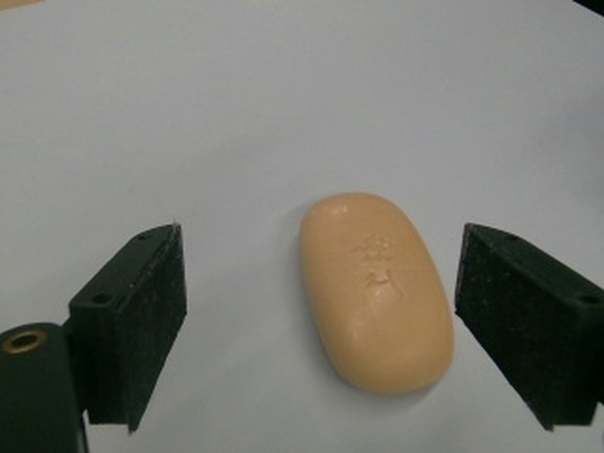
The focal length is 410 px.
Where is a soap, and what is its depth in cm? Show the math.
Location: (374, 289)
Opposite edges: (345, 193), (405, 392)
Span in the image = √((405 − 345)² + (392 − 193)²) = 208 px
Real span ≈ 8.8 cm
Depth = focal length × real span / span in the image = 410 × 8.8 / 208 = 17.3 cm
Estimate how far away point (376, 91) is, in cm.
27.3
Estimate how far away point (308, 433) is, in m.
0.155
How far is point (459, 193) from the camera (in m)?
0.228
